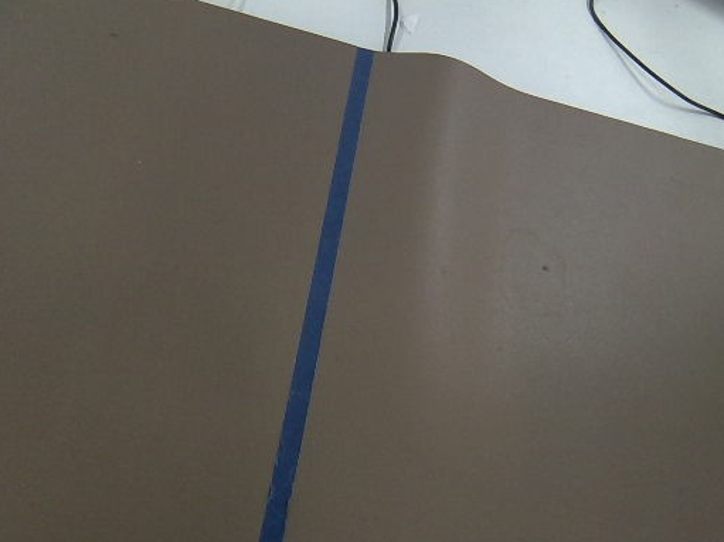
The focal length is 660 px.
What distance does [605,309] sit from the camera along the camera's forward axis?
357 millimetres

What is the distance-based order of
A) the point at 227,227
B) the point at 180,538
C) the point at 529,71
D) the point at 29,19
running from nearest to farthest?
the point at 180,538
the point at 227,227
the point at 29,19
the point at 529,71

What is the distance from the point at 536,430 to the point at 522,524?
0.150 feet

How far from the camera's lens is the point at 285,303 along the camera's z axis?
32.1 centimetres

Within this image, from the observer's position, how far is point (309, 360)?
312 millimetres

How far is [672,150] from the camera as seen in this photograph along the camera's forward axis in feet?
1.36

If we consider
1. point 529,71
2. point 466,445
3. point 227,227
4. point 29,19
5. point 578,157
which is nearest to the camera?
point 466,445

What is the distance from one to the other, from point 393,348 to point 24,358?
0.536 ft

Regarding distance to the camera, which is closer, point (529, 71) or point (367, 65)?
point (367, 65)

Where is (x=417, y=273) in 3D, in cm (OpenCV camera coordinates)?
(2.9, 0.2, 34.1)

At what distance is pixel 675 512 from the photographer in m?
0.32

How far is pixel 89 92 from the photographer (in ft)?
1.14

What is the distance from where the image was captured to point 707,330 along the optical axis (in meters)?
0.36

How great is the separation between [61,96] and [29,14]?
5.4 cm

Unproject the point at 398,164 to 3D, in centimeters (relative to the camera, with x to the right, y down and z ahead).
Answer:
(2.0, -5.8, 36.6)

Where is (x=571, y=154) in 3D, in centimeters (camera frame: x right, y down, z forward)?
(12.6, -7.0, 39.5)

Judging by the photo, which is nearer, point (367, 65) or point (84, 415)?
point (84, 415)

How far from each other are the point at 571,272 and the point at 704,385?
0.311 feet

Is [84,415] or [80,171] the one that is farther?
[80,171]

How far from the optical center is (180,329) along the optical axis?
0.31 metres

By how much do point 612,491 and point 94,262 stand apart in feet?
0.89

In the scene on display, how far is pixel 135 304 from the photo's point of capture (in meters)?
0.31

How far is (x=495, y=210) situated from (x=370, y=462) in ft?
0.52
